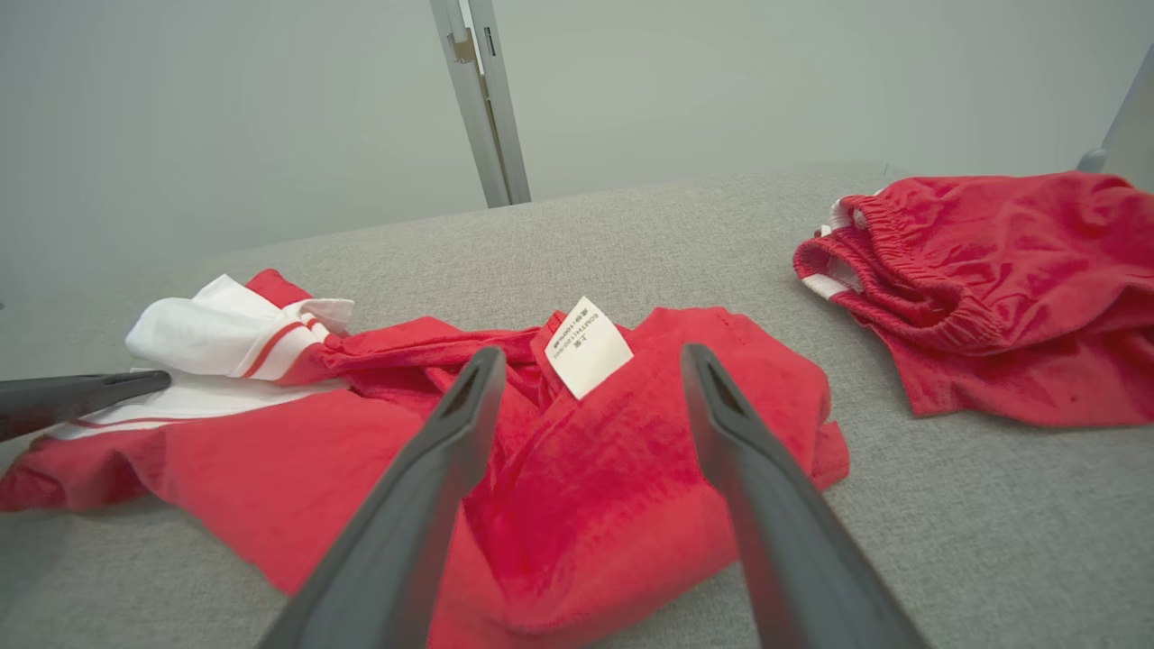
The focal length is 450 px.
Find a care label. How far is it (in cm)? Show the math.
Pixel: (587, 350)
Endpoints: (554, 370), (612, 323)
Span in the image = √((612 - 554)² + (370 - 323)²) = 75 px
Actual span ≈ 2.6 cm
Distance from the camera = focal length × actual span / span in the image = 450 × 2.6 / 75 = 15.6 cm
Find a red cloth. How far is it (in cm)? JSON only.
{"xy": [999, 262], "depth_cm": 19.5}
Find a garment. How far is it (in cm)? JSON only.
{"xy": [590, 534], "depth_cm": 12.9}
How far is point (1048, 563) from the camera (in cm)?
14.6
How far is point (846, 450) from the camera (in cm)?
17.2
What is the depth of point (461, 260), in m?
0.35
